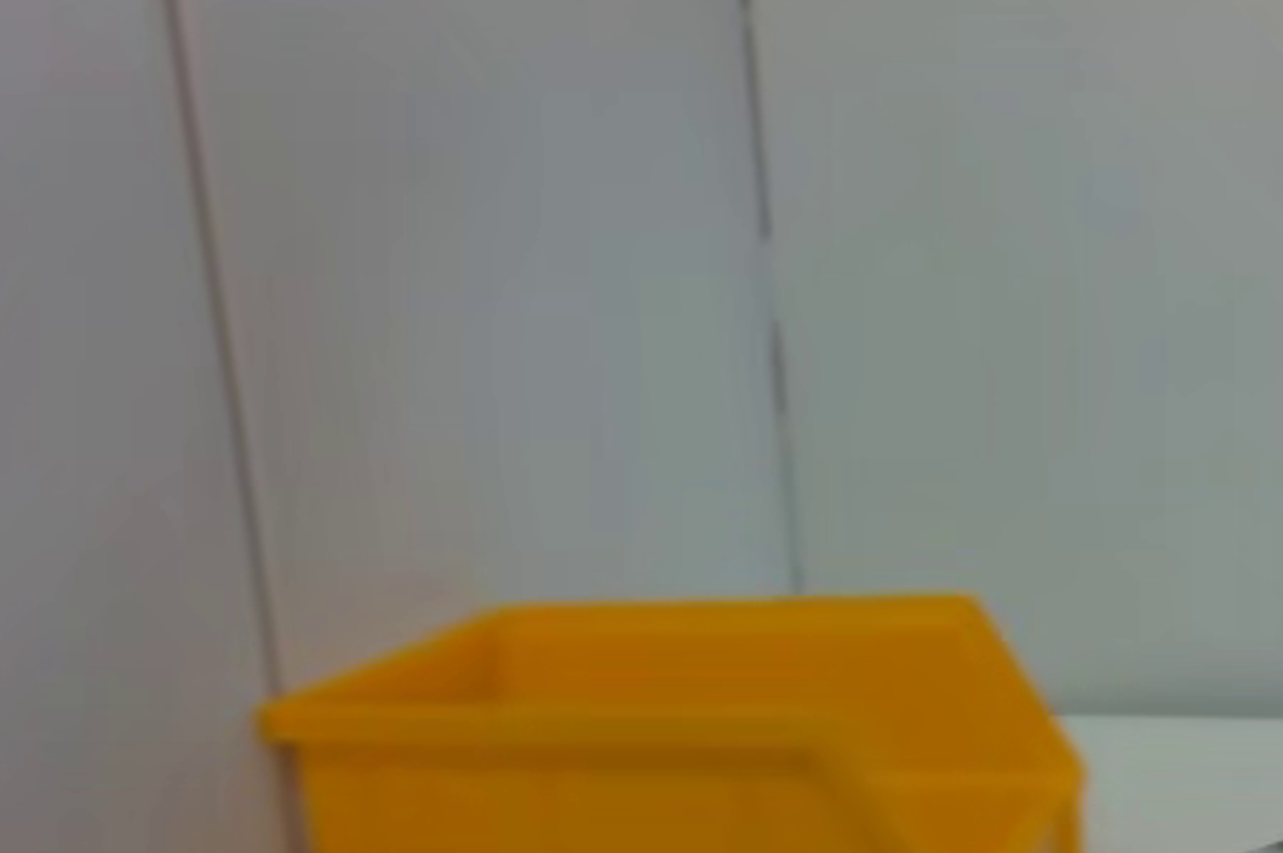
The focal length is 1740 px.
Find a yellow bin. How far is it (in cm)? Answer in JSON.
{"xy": [688, 771], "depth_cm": 47.6}
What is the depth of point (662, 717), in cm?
47.2
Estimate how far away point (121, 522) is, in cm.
47.9
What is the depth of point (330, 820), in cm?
53.2
